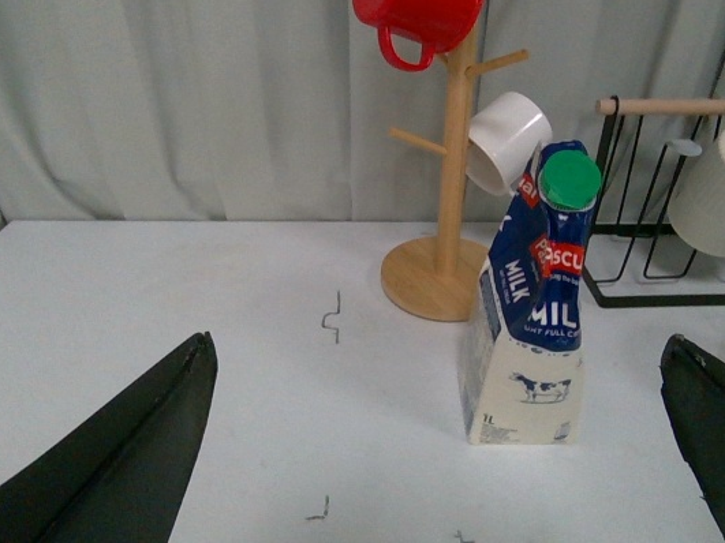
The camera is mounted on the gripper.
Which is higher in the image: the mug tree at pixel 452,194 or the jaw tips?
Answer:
the mug tree at pixel 452,194
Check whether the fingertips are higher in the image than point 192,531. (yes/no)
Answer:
yes
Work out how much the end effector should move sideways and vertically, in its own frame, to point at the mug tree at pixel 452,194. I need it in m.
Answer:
0.056 m to the right, 0.145 m down
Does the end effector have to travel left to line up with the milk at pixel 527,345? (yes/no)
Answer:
no
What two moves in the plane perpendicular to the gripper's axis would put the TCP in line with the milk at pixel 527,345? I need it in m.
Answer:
0.075 m to the right, 0.143 m down
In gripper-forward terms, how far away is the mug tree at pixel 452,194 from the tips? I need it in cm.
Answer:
34.6 cm
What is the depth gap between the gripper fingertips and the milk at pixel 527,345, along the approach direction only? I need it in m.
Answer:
0.153 m
